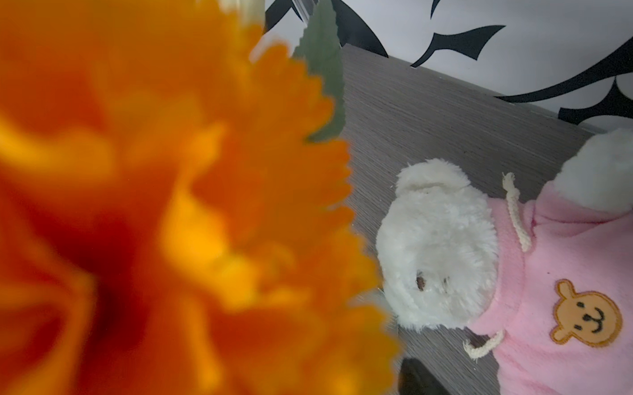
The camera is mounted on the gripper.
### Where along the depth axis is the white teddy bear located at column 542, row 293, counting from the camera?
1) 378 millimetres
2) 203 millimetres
2) 203 millimetres

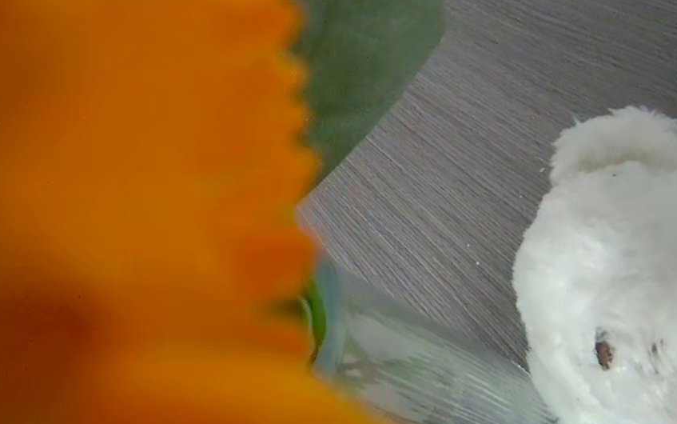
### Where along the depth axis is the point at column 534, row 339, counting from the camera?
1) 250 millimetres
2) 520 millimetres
1) 250 millimetres

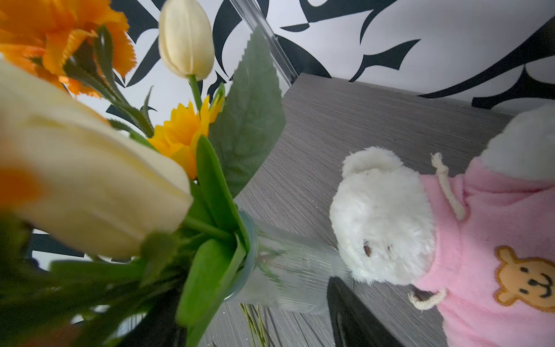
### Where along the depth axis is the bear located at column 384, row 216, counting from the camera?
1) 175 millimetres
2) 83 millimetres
1) 175 millimetres

